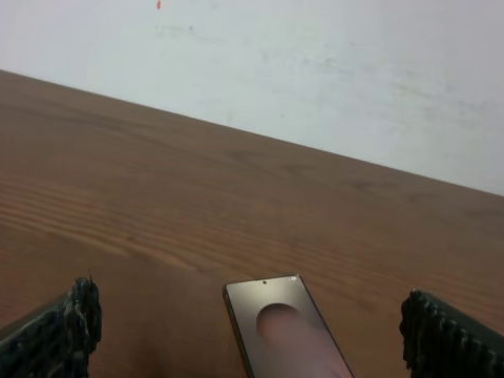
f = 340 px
Q1. gripper has to go left to reach the phone?
A1. No.

Q2. In the gripper's frame, where vertically is the phone compared with the gripper's line of pointing?
A2. Down by 15.5cm.

Q3. Advance the TCP 20cm along its approach direction: would it remain short of the phone?
A3. No.

